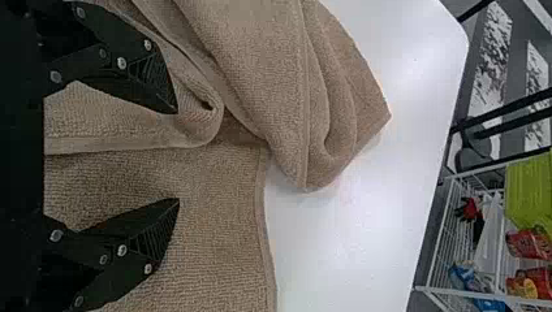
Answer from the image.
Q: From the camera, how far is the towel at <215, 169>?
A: 22.5 cm.
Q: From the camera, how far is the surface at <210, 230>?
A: 21.0 cm.
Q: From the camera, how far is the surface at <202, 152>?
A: 22.4 cm.
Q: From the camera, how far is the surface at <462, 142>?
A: 194.0 cm.
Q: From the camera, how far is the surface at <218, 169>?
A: 22.6 cm.
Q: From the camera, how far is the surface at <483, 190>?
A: 174.5 cm.
